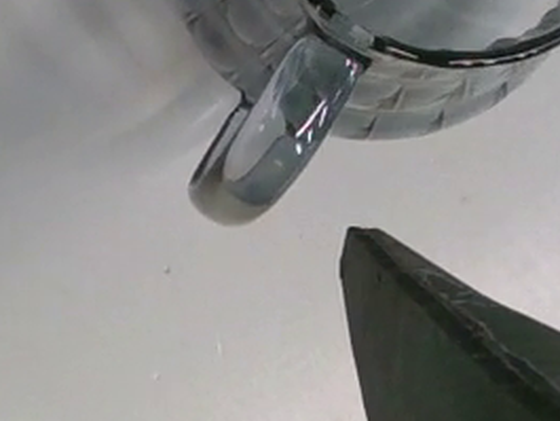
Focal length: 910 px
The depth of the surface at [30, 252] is 26 cm.
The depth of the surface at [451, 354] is 11 cm.
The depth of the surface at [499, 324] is 11 cm.
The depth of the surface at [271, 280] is 27 cm.
